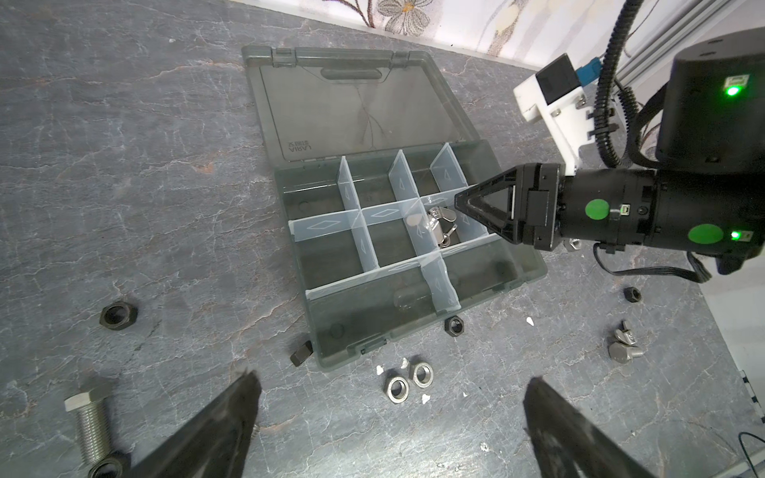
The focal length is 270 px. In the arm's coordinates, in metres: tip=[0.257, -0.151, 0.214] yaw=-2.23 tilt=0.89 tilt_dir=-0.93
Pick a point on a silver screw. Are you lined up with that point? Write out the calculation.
Silver screw: pixel (86, 402)
Where the gripper would land if lowered vertically: (331, 366)
Error right in the picture ≈ -0.177 m
Error up in the picture ≈ -0.020 m
Picture right, in the arm's axes = (cos(yaw), sin(yaw)) = (cos(-2.23), sin(-2.23)) = (-0.612, -0.790)
Picture up, in the arm's axes = (-sin(yaw), cos(yaw)) = (0.790, -0.612)
Move = error right * picture right + error up * picture up = -0.177 * (-0.612, -0.790) + (-0.020) * (0.790, -0.612) = (0.093, 0.152) m
New position = tip + move = (0.257, -0.151) + (0.093, 0.152) = (0.350, 0.001) m
Distance to move = sqrt(0.093^2 + 0.152^2) = 0.178 m
Lined up (within 0.02 m)? 0.178 >= 0.02, so no
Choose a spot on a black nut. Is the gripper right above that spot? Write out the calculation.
Black nut: pixel (118, 316)
Where the gripper would land if lowered vertically: (331, 366)
Error right in the picture ≈ -0.186 m
Error up in the picture ≈ 0.041 m
Picture right, in the arm's axes = (cos(yaw), sin(yaw)) = (cos(-2.23), sin(-2.23)) = (-0.612, -0.790)
Picture up, in the arm's axes = (-sin(yaw), cos(yaw)) = (0.790, -0.612)
Move = error right * picture right + error up * picture up = -0.186 * (-0.612, -0.790) + 0.041 * (0.790, -0.612) = (0.146, 0.122) m
New position = tip + move = (0.257, -0.151) + (0.146, 0.122) = (0.403, -0.029) m
Distance to move = sqrt(0.146^2 + 0.122^2) = 0.190 m
Lined up (within 0.02 m)? 0.190 >= 0.02, so no
